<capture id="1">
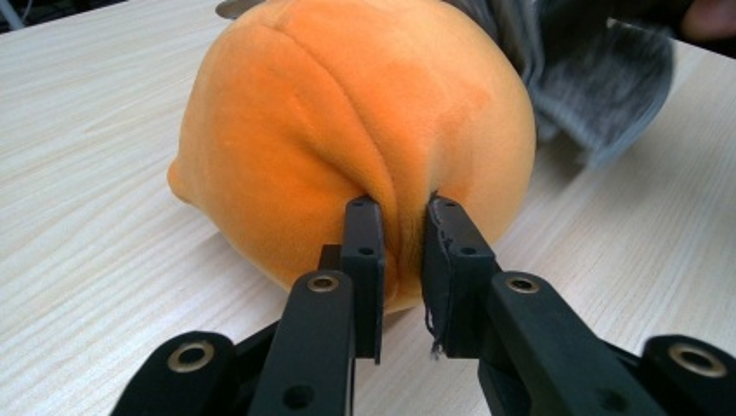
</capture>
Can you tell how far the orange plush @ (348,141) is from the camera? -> About 9.2 cm
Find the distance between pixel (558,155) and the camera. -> About 23.1 cm
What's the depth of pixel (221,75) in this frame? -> About 10.7 cm
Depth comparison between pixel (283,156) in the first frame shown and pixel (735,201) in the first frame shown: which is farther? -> Pixel (735,201) in the first frame shown
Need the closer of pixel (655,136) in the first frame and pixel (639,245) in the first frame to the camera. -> Pixel (639,245) in the first frame
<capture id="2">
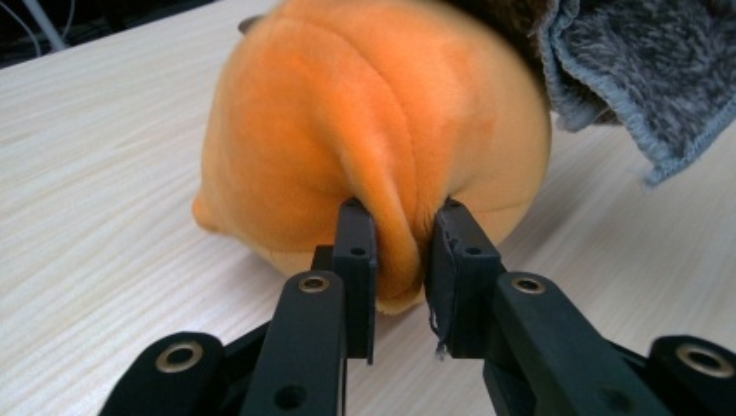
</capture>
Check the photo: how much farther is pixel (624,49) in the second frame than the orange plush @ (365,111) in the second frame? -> About 2.9 cm
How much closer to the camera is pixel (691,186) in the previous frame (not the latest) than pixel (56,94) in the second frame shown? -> 6.8 cm
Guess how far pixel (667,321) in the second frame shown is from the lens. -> About 16.4 cm
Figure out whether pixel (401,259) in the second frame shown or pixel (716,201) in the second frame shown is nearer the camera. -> Pixel (401,259) in the second frame shown
